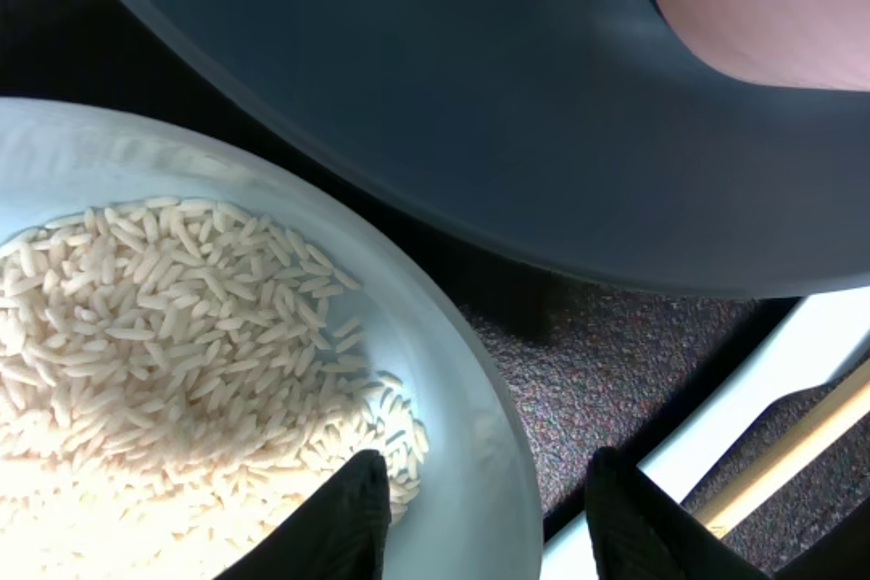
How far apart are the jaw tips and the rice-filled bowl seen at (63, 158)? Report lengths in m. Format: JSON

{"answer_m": 0.089}

